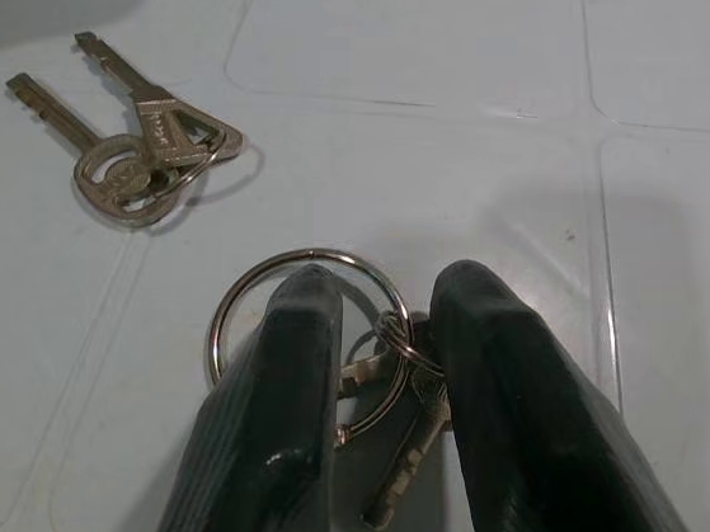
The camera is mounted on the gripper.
The camera sees pixel (470, 201) at a depth of 132 millimetres.
A straight line from pixel (61, 384) to pixel (123, 264) would be 27 millimetres long.
The vector from pixel (206, 64) to pixel (191, 132) has a length of 24 millimetres.
The distance of pixel (470, 201) from pixel (417, 232) is about 18 millimetres.
